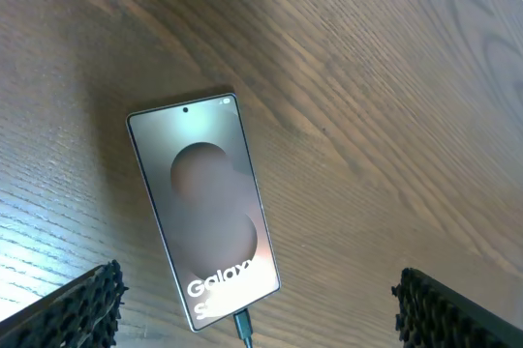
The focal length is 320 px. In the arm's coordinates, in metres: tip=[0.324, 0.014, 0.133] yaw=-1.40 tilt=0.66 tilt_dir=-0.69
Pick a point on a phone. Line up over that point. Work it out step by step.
Phone: pixel (188, 134)
Going straight down, the gripper lands at: (164, 215)
Offset right in the image ≈ 0.015 m
Offset up in the image ≈ 0.054 m
Image right, in the arm's axes = (cos(yaw), sin(yaw)) = (cos(-1.40), sin(-1.40)) = (0.170, -0.985)
Image up, in the arm's axes = (-sin(yaw), cos(yaw)) = (0.985, 0.170)
Move = offset right × image right + offset up × image up = 0.015 × (0.170, -0.985) + 0.054 × (0.985, 0.170) = (0.056, -0.006) m
New position = tip + move = (0.324, 0.014) + (0.056, -0.006) = (0.380, 0.008) m
Distance to move = √(0.056² + (-0.006)²) = 0.056 m
Lined up to begin with (within 0.02 m)? 0.056 ≥ 0.02, so no
